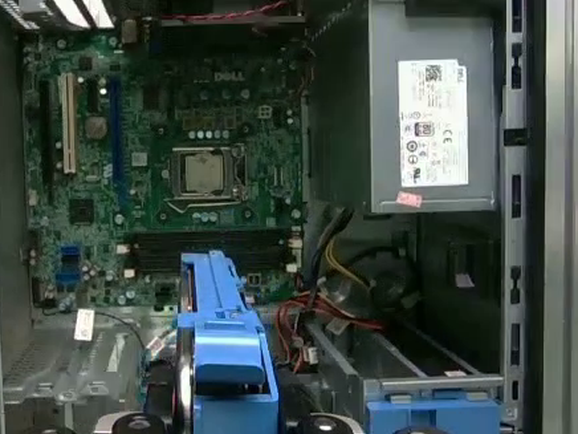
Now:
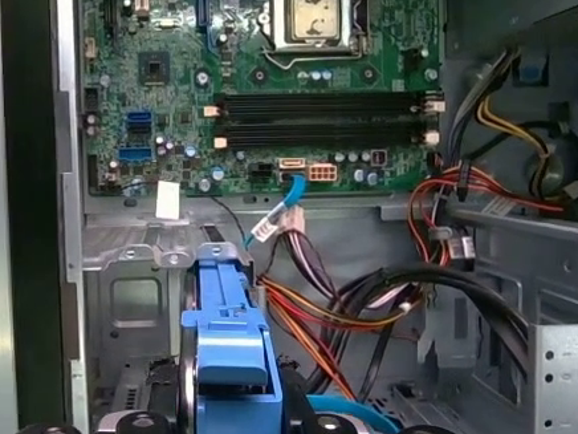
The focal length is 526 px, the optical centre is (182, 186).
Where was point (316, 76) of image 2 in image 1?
[206, 217]
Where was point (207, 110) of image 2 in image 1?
[119, 248]
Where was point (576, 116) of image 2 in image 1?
[413, 242]
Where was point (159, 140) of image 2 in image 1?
[85, 268]
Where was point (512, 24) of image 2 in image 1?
[335, 198]
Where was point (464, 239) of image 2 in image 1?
[310, 349]
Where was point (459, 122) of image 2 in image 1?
[318, 251]
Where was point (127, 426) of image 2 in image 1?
on the gripper
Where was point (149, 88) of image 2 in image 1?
[78, 226]
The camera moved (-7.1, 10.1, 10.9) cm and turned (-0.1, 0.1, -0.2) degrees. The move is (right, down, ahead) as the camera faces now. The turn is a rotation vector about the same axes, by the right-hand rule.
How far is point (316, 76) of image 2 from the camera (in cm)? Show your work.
Same point in image 1: (206, 217)
Lens distortion: small
With the camera's turn undone = (206, 217) rotated by (0.1, -0.1, 0.2) degrees = (205, 216)
Disparity in y = 216 - 76 = 140 px
Pixels from centre = 216 - 186 = 30 px
Depth = (focal length * move down - pixels from centre * move ahead) / disparity = (526 * 10.1 - 30 * 10.9) / 140 = (5312.6 - 327) / 140 = 4985.6 / 140 = 35.6 cm
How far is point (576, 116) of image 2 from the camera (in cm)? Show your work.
Same point in image 1: (413, 242)
Lens distortion: small
With the camera's turn undone = (413, 242) rotated by (0.1, -0.1, 0.2) degrees = (412, 242)
Disparity in x = 412 - 576 = -164 px
Pixels from centre = 412 - 182 = 230 px
Depth = (focal length * move right - pixels from centre * move ahead) / disparity = (526 * (-7.1) - 230 * 10.9) / (-164) = (-3734.6 - 2507) / (-164) = -6241.6 / (-164) = 38.1 cm
